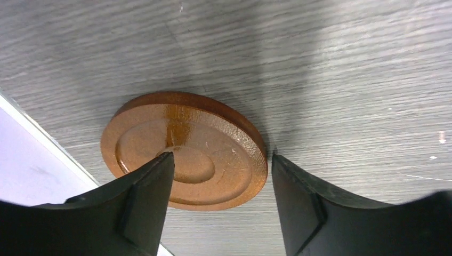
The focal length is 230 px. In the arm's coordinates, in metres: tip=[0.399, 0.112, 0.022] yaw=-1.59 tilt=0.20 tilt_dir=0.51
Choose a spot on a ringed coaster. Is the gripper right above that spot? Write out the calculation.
Ringed coaster: at (181, 122)
Spot straight below the gripper: (222, 157)
Error right in the picture ~ -0.023 m
Error up in the picture ~ 0.031 m
Picture right, in the arm's axes = (cos(yaw), sin(yaw)) = (cos(-1.59), sin(-1.59)) = (-0.019, -1.000)
Picture up, in the arm's axes = (-sin(yaw), cos(yaw)) = (1.000, -0.019)
Move = error right * picture right + error up * picture up = -0.023 * (-0.019, -1.000) + 0.031 * (1.000, -0.019) = (0.031, 0.022) m
Goal = tip + move = (0.399, 0.112) + (0.031, 0.022) = (0.430, 0.134) m
Distance to move = sqrt(0.031**2 + 0.022**2) = 0.038 m
Lined up (within 0.02 m)? 0.038 >= 0.02, so no
